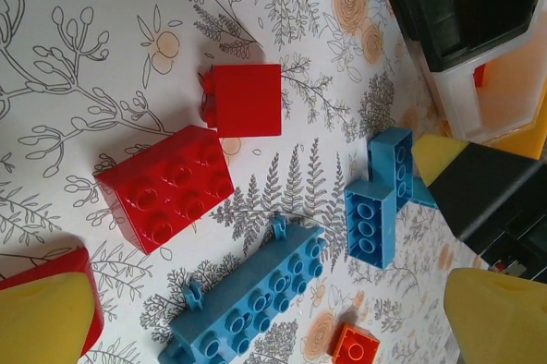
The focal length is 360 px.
Would turning the camera to the left make the shorter blue brick located at x=371, y=213 drift toward the edge of the frame?
(A) no
(B) yes

B

Measuring distance in pixels from the image's bottom edge, which of the shorter blue brick located at x=371, y=213 or the blue lego located at x=390, y=149 is closer?
(A) the shorter blue brick
(B) the blue lego

A

Which is safer from a crop that removes the top part of the photo, the shorter blue brick located at x=371, y=213 or the orange lego located at x=355, y=353?
(A) the orange lego
(B) the shorter blue brick

A

If each object's y is its pixel distance from the top edge of the image, which is nearer zero, the blue lego located at x=390, y=149 or the orange lego located at x=355, y=353?
(A) the blue lego
(B) the orange lego

A

